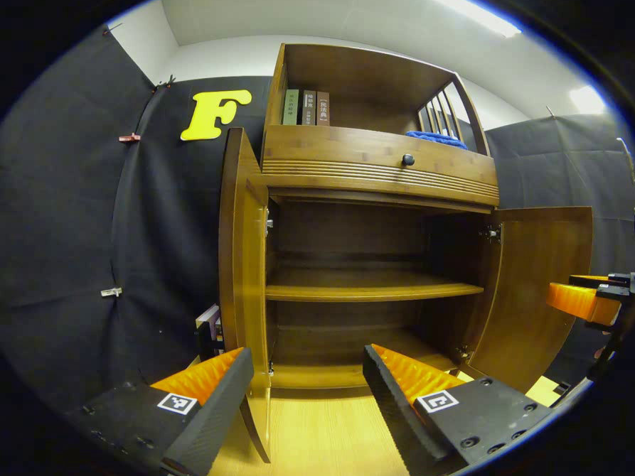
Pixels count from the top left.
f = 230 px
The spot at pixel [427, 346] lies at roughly 650 millimeters from the camera.
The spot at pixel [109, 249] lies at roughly 631 millimeters from the camera.
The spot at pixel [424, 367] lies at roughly 99 millimeters from the camera.
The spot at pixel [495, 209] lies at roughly 438 millimeters from the camera.
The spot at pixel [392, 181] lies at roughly 435 millimeters from the camera.
